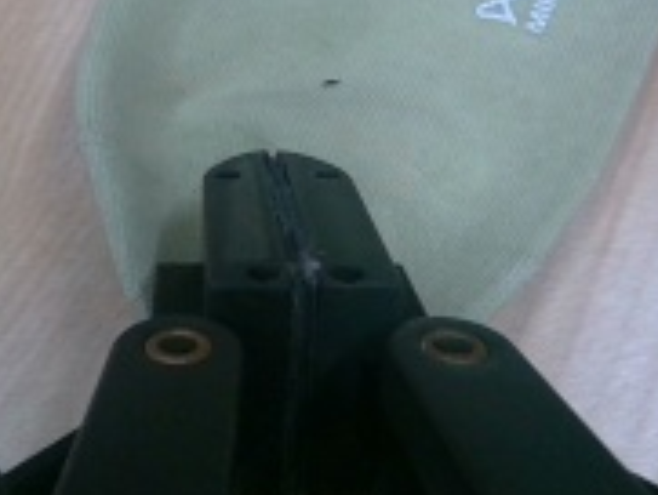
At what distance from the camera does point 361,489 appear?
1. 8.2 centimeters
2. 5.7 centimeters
1
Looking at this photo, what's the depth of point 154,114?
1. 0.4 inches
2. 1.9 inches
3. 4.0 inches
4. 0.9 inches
3
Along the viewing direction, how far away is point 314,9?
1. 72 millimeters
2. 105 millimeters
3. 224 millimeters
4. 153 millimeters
2
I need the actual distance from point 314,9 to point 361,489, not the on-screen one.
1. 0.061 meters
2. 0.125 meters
1
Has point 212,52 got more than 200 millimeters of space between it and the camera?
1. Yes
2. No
2
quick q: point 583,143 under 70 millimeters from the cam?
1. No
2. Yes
1
